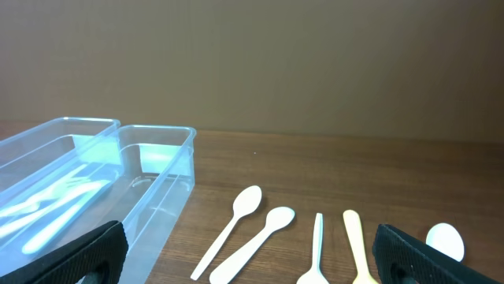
Distance from the fingertips to the yellow spoon at column 350, row 216: 31.6 cm.
